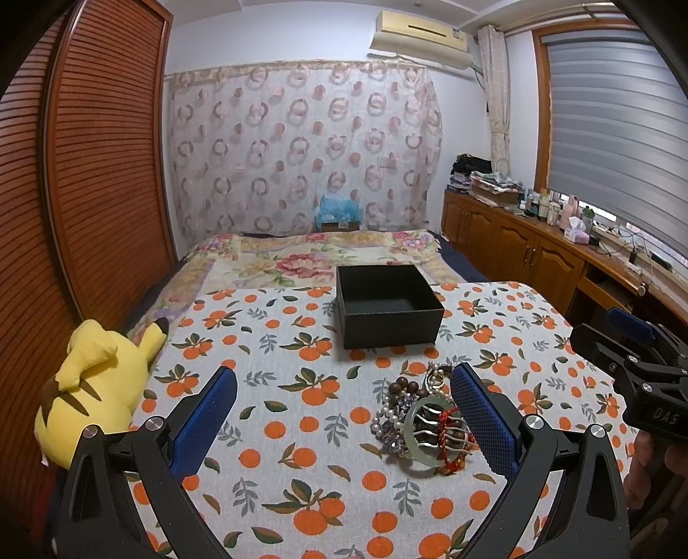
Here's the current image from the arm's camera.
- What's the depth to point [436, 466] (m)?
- Estimated at 0.187m.
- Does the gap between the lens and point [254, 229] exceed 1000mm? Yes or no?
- yes
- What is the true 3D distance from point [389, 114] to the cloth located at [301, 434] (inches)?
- roughly 89.4in
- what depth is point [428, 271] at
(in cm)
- Estimated at 119.3cm.
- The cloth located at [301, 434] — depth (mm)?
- Roughly 229mm from the viewpoint.
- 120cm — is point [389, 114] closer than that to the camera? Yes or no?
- no
